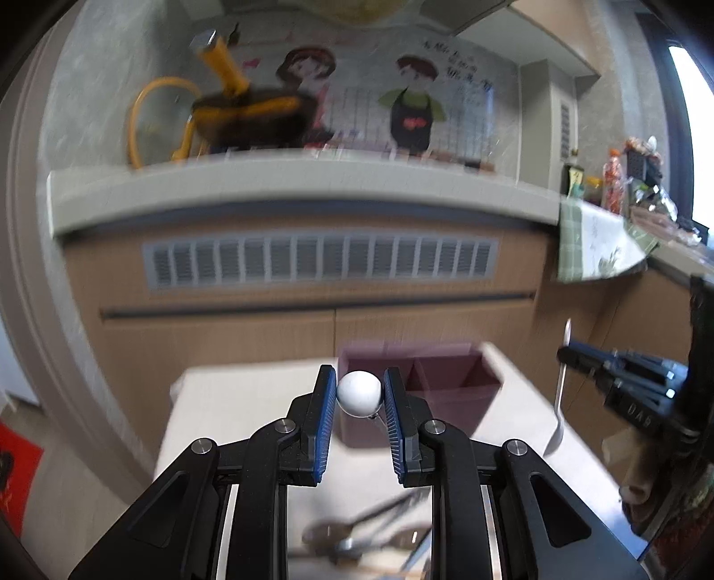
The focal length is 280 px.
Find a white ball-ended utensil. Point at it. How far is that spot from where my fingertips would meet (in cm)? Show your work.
Where the fingertips would meet: at (357, 373), depth ≈ 13.1 cm
White ball-ended utensil: at (358, 394), depth ≈ 11.3 cm
Ahead = object depth - fingertip depth = 11.3 - 13.1 = -1.8 cm
Right of the fingertips ≈ 0.0 cm
Down from the fingertips ≈ 0.5 cm
Distance = √(ahead² + right² + down²) = √((-1.8)² + 0.0² + 0.5²) = 1.9 cm
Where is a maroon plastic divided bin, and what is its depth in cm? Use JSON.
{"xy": [451, 384], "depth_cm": 35.6}
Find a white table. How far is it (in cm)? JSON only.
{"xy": [232, 402], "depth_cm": 36.0}
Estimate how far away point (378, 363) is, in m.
0.331
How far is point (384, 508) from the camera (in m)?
0.236
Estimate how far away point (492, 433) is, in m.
0.327
